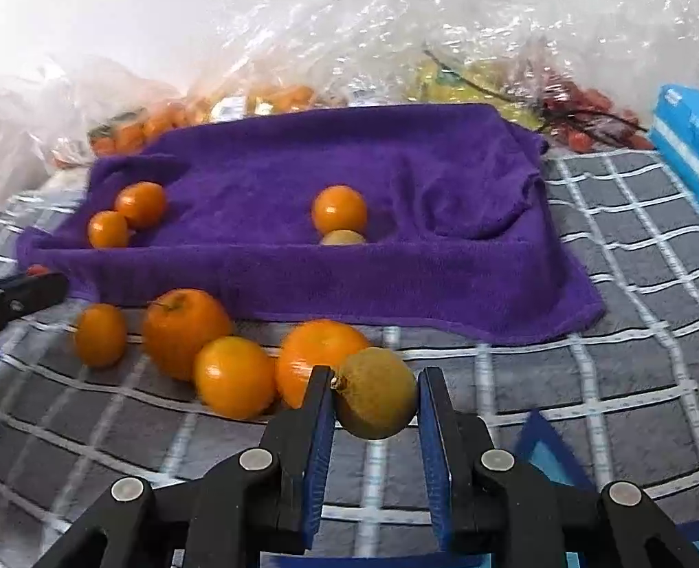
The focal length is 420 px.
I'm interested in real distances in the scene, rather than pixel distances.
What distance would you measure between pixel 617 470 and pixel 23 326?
35.1 centimetres

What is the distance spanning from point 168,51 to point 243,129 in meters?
0.26

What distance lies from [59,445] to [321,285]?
155mm

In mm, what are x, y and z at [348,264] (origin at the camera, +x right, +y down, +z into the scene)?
(-1, -9, 192)

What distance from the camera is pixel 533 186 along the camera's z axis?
0.20 meters

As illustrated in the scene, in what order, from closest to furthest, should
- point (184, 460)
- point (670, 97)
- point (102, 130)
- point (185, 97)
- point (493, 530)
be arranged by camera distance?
point (493, 530), point (184, 460), point (670, 97), point (102, 130), point (185, 97)

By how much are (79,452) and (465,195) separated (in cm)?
26.3

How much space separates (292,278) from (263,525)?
0.14m

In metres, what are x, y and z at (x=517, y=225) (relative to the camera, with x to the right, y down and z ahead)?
(0.083, -0.029, 0.197)

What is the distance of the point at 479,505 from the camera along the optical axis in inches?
2.68

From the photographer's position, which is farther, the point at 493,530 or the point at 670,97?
the point at 670,97

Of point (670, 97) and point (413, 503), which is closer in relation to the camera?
point (413, 503)

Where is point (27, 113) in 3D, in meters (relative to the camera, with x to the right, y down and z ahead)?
(-0.373, -0.189, 0.351)

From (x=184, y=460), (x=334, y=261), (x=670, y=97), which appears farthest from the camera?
(x=670, y=97)

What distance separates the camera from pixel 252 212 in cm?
29.7

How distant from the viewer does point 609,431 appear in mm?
131

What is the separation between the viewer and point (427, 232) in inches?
9.30

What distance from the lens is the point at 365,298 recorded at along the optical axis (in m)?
0.20

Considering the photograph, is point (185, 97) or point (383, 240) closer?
point (383, 240)

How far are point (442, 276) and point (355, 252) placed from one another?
0.04 metres

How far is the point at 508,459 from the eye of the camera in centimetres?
7.4

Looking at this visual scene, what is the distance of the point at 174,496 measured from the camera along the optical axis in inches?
2.77

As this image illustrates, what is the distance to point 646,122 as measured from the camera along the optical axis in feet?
1.04
